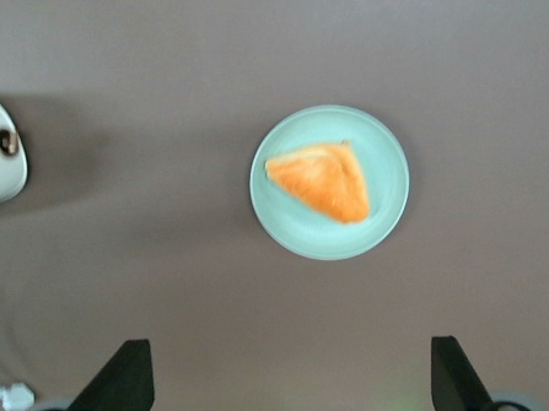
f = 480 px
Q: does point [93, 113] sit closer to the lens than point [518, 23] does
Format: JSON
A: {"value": false}
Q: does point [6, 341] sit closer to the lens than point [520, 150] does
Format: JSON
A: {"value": false}
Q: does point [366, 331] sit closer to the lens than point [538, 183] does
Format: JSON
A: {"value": false}
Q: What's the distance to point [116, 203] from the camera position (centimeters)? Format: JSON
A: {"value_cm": 65.5}
